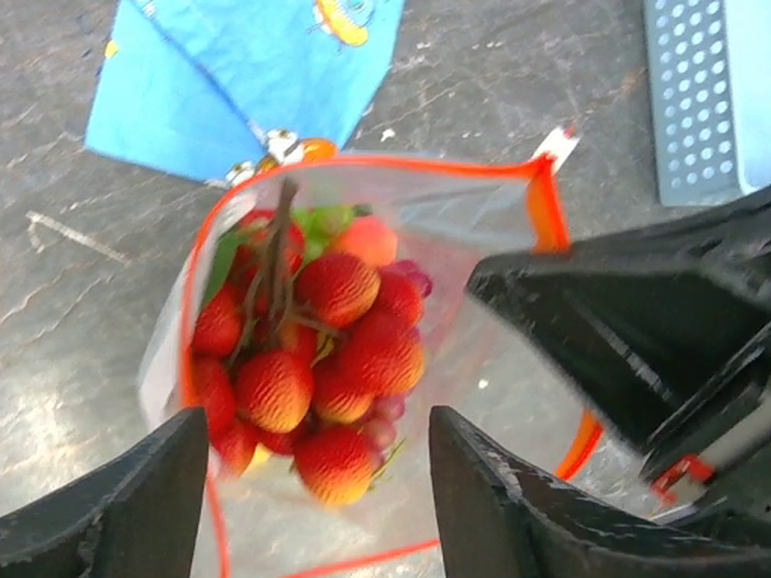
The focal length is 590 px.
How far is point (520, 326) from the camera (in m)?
0.202
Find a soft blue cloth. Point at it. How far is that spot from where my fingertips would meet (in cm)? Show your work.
Where the fingertips would meet: pixel (315, 418), depth ≈ 14.9 cm
Soft blue cloth: pixel (216, 55), depth ≈ 39.8 cm
Ahead = object depth − fingertip depth = 39.8 − 14.9 = 24.9 cm
Right of the fingertips ≈ -7.1 cm
Down from the fingertips ≈ -21.4 cm
Distance = √(ahead² + right² + down²) = √(24.9² + (-7.1)² + (-21.4)²) = 33.6 cm
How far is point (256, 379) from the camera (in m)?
0.267
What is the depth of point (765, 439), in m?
0.140
